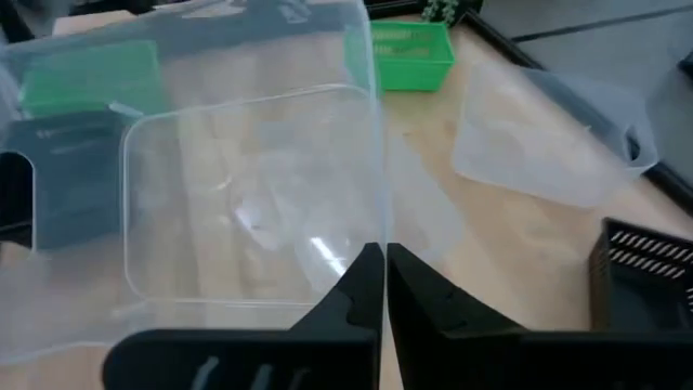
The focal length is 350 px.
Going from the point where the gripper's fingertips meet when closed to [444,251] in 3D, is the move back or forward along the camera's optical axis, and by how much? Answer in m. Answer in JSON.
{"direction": "forward", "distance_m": 0.249}

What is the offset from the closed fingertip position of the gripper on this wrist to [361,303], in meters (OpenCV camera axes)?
(-0.008, 0.002, -0.043)

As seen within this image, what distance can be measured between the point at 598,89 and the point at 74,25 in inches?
32.28

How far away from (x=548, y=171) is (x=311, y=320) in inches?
17.69

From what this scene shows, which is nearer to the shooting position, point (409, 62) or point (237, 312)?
point (237, 312)

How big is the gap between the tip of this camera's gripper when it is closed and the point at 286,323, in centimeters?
23.5

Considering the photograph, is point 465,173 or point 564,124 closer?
point 465,173

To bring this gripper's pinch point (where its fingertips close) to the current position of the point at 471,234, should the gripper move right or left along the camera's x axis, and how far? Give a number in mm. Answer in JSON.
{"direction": "right", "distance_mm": 122}

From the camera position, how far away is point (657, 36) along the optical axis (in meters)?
2.192

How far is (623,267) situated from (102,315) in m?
0.501

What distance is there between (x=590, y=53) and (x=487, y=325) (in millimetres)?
2615

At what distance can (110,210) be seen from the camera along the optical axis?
379mm

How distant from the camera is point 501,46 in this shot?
0.586 meters

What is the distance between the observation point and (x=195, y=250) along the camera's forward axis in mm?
355

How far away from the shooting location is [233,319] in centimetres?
31.5

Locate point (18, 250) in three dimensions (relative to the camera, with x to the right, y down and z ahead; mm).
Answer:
(-330, 55, 350)

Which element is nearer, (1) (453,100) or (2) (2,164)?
(2) (2,164)

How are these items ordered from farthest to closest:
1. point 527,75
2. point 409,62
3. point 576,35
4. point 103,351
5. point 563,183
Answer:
point 576,35 → point 527,75 → point 409,62 → point 563,183 → point 103,351

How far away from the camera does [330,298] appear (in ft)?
0.226

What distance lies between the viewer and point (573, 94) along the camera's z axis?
0.510m

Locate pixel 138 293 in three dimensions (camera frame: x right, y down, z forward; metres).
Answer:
(-0.196, 0.091, 0.327)

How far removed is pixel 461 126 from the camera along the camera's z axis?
47.6cm

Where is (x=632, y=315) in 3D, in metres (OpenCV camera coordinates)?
(0.263, 0.110, 0.319)

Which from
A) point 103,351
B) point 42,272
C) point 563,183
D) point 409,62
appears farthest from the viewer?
point 409,62

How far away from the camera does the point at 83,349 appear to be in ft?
0.970

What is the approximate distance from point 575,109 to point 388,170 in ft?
0.992

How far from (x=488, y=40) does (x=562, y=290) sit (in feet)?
1.491
